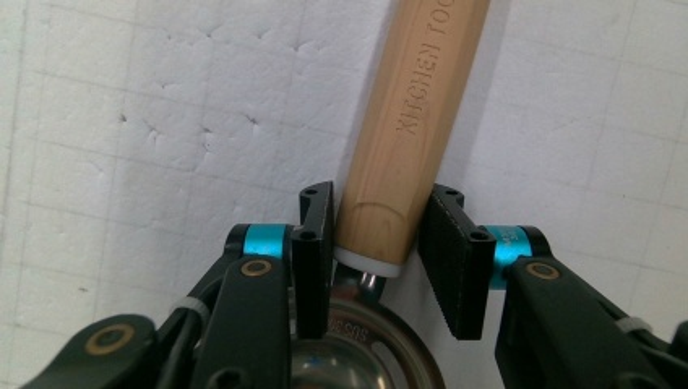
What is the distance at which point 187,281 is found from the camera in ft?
0.364

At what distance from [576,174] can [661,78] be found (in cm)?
3.8

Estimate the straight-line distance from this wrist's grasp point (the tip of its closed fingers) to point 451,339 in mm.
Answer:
48

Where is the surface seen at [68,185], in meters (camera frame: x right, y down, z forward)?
(-0.084, -0.003, 0.107)

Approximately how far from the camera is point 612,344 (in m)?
0.049

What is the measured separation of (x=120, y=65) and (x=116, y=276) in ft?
0.212

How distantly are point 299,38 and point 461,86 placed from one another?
0.051 metres

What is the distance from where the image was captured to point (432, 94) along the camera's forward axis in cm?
7.9

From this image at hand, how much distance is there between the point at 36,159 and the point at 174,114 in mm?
44

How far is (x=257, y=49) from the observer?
10.4 centimetres

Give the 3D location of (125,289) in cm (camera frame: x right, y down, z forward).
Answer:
(-6.9, 3.0, 11.1)

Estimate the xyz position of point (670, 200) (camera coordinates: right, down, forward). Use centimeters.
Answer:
(10.4, 0.2, 11.1)

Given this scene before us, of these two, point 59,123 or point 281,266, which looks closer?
point 281,266

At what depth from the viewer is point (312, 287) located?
0.071 meters

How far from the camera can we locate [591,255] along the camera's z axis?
4.44 inches

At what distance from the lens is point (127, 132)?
4.16 inches

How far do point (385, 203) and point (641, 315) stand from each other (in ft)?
0.339

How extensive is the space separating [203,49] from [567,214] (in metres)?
0.123

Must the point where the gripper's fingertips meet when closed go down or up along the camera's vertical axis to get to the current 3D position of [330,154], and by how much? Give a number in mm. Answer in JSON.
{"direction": "up", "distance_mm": 20}

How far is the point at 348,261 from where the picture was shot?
0.081 metres

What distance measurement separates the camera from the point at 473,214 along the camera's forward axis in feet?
0.363

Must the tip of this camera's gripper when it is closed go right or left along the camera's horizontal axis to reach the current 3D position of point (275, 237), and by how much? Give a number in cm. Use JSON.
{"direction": "left", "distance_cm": 2.4}

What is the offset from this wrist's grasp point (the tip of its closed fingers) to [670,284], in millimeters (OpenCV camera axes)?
(97, 22, 1)

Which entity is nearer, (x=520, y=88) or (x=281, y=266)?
(x=281, y=266)
